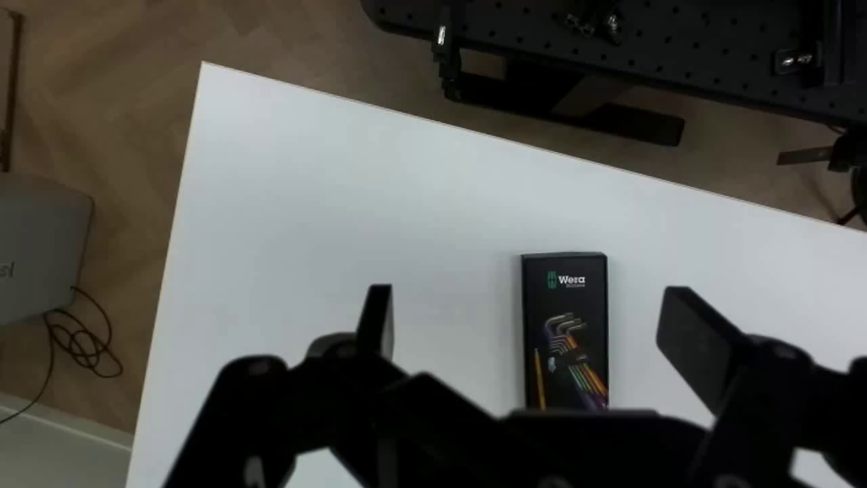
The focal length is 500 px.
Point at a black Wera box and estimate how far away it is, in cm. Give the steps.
Pixel: (566, 326)
Opposite edges: (521, 331), (608, 331)
Apparent span = 608 − 521 = 87 px
Actual span ≈ 10.0 cm
Distance = focal length × actual span ÷ apparent span = 500 × 10.0 ÷ 87 = 57.5 cm
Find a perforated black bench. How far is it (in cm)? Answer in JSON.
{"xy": [690, 53], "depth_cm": 52.8}
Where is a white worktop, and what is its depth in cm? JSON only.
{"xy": [305, 224], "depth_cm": 62.1}
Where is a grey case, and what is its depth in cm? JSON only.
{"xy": [37, 245], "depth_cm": 124.1}
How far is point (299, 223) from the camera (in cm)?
62.2
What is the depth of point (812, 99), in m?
0.519
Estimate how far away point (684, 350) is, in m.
0.145
